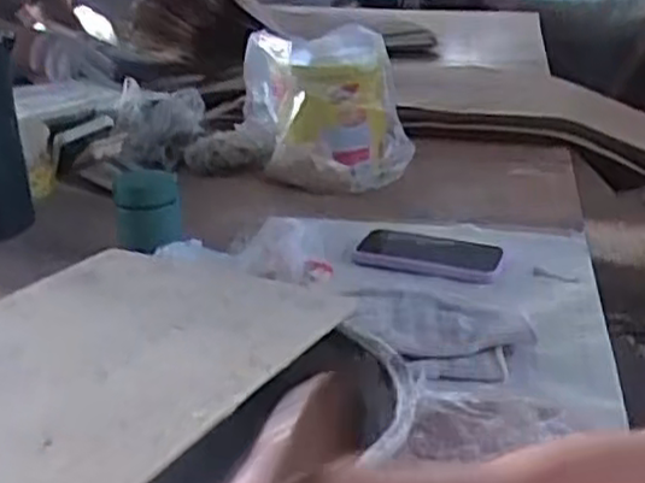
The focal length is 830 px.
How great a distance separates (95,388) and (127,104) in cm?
80.5

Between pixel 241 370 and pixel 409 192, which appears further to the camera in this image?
pixel 409 192

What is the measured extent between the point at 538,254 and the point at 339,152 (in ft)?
1.03

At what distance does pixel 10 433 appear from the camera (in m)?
0.46

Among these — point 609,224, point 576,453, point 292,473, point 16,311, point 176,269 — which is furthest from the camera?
point 609,224

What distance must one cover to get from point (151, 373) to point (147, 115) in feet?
2.71

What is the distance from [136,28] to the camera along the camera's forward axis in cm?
254.1

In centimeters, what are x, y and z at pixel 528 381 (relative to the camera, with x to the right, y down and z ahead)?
(16.1, 10.9, 64.5)

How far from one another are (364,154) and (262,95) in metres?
0.19

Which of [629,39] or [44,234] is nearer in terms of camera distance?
[44,234]

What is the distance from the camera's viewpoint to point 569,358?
0.68m

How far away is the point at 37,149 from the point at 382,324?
0.63 metres

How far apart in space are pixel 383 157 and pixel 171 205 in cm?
35.4

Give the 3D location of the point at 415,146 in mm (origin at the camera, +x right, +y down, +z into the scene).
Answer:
(132, -136, 1182)

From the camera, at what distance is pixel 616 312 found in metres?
2.09

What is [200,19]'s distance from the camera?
2.33 meters

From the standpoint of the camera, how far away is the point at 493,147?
1277mm

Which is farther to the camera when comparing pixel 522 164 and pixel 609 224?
pixel 609 224

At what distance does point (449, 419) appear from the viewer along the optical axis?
0.51 m

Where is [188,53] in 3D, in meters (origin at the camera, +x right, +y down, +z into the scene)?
(-0.400, -0.564, 2.502)

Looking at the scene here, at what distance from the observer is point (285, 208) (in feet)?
3.61

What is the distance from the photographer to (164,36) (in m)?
2.46

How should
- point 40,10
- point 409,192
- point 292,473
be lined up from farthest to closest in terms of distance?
point 40,10
point 409,192
point 292,473
